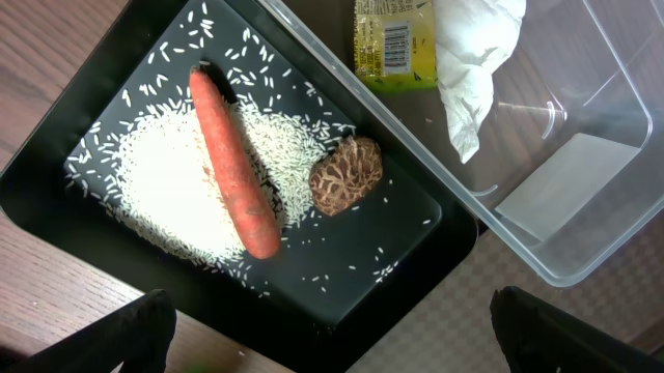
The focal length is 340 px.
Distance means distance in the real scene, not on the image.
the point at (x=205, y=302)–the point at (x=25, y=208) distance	0.127 m
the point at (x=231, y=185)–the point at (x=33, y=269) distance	0.169 m
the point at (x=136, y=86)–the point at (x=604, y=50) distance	0.351 m
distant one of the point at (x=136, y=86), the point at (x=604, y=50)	The point at (x=604, y=50)
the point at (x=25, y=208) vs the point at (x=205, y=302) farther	The point at (x=205, y=302)
